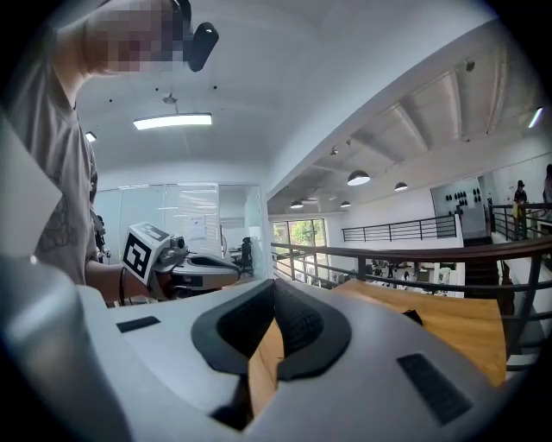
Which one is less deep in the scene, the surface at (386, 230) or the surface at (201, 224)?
The surface at (201, 224).

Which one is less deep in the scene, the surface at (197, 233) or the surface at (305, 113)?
The surface at (305, 113).

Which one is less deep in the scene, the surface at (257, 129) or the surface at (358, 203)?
The surface at (257, 129).

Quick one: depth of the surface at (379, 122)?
2.43 m.

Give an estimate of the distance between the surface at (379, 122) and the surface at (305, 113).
2.74 m.

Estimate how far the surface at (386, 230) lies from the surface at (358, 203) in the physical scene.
1.92 m.

